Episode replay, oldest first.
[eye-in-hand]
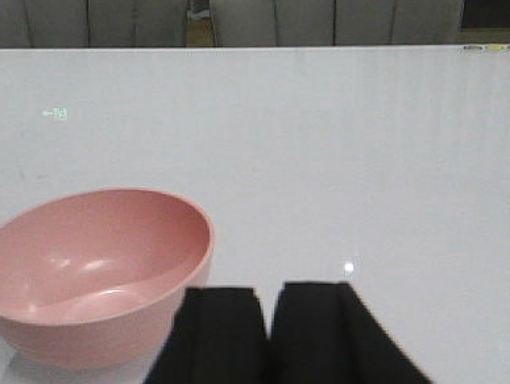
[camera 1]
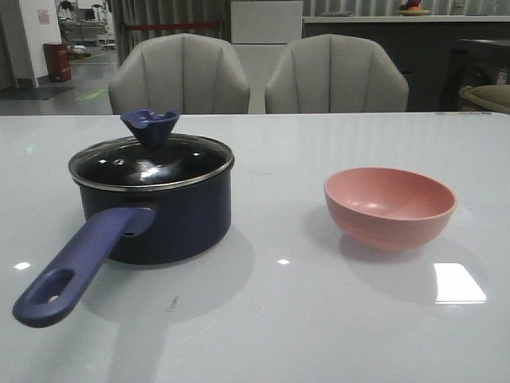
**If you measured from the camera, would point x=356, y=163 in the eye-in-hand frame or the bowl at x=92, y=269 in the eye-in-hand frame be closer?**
the bowl at x=92, y=269 in the eye-in-hand frame

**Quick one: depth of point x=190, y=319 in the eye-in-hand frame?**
about 0.101 m

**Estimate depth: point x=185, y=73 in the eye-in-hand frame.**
about 0.816 m

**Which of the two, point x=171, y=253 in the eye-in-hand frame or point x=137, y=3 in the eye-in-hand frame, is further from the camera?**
point x=137, y=3 in the eye-in-hand frame

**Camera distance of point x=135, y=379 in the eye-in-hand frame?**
about 0.359 m

